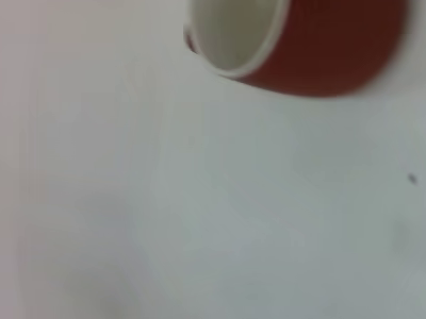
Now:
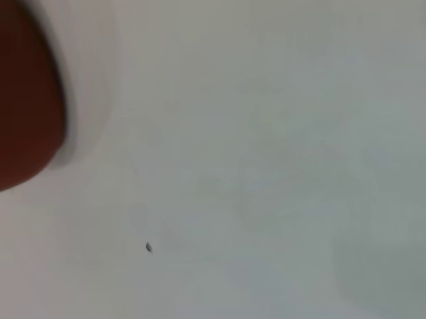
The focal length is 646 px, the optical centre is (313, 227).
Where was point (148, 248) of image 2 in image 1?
[412, 178]
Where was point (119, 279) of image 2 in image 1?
[356, 195]
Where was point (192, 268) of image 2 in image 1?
out of view
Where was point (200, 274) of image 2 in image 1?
out of view
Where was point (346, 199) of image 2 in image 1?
out of view
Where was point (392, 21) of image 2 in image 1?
out of view
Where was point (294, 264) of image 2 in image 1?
out of view
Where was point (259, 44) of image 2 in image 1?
out of view
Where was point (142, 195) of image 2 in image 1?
out of view
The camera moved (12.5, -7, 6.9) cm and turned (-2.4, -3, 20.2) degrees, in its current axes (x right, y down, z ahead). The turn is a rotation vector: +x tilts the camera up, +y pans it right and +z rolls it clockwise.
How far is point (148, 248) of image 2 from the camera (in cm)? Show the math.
Match in image 1: (412, 178)
Lens distortion: small
Without the rotation = (412, 178) rotated by (2.4, 3, -20.2) degrees = (419, 113)
Disparity in x = 419 - 148 = 271 px
Pixels from centre = 419 - 313 = 106 px
Depth = (focal length * move right - pixels from centre * move ahead) / disparity = (646 * 12.5 - 106 * 6.9) / 271 = (8075 - 731.4) / 271 = 7343.6 / 271 = 27.1 cm
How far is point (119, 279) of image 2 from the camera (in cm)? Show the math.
Match in image 1: (356, 195)
Lens distortion: small
Without the rotation = (356, 195) rotated by (2.4, 3, -20.2) degrees = (371, 149)
Disparity in x = 371 - 119 = 252 px
Pixels from centre = 371 - 313 = 58 px
Depth = (focal length * move right - pixels from centre * move ahead) / disparity = (646 * 12.5 - 58 * 6.9) / 252 = (8075 - 400.2) / 252 = 7674.8 / 252 = 30.5 cm
